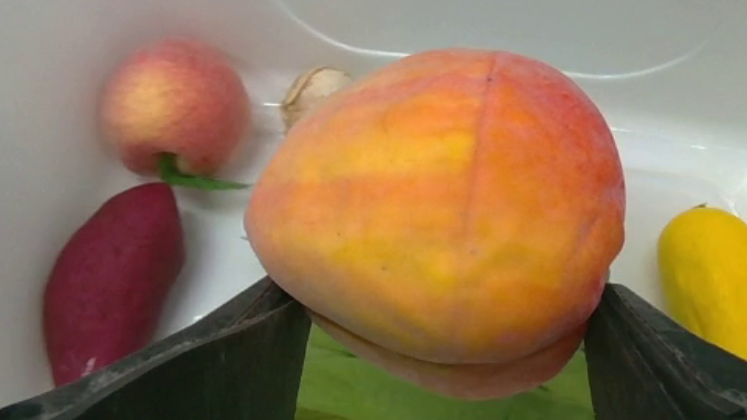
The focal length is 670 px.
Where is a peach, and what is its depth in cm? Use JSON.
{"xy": [436, 216], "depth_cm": 10.5}
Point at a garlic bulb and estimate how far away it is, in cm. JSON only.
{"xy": [309, 82], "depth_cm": 34.7}
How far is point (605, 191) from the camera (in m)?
0.117
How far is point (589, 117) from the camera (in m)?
0.124
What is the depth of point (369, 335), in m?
0.115
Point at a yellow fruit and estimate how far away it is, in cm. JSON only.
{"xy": [729, 285], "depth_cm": 31.3}
